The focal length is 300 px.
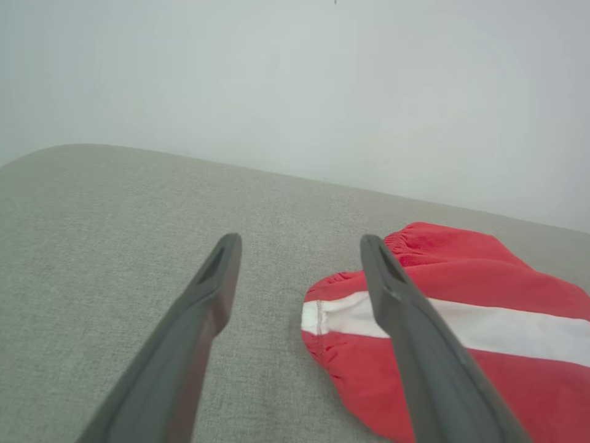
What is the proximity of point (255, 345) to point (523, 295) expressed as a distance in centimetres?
20.7

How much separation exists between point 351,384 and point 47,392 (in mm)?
180

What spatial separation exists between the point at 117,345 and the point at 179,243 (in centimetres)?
10.6

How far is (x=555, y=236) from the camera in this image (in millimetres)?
466

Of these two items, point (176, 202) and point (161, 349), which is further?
point (176, 202)

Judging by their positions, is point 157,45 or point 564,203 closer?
point 157,45

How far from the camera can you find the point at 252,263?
268 millimetres

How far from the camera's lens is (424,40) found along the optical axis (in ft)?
1.75

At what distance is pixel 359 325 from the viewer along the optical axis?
7.64 inches

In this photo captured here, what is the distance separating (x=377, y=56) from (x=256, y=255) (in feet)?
1.53

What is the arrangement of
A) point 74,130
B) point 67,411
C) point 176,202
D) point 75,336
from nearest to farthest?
point 67,411 → point 75,336 → point 176,202 → point 74,130

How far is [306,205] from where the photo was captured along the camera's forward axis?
378mm

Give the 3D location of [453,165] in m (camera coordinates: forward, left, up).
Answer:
(0.659, -0.351, 0.123)

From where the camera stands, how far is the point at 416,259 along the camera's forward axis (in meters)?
0.27

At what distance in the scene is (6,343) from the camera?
17.7 cm

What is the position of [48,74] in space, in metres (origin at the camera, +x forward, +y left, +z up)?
(0.547, 0.469, 0.280)

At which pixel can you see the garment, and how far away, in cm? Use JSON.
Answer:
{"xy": [512, 288], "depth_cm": 22.1}

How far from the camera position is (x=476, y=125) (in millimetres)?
613
